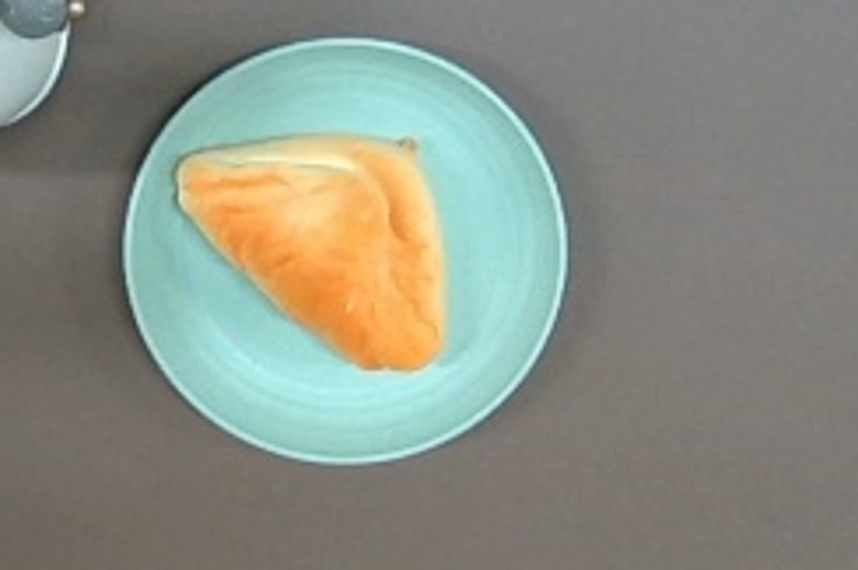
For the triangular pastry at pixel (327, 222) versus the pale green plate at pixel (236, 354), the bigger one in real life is the pale green plate.
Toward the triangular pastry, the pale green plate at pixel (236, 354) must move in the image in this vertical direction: up.
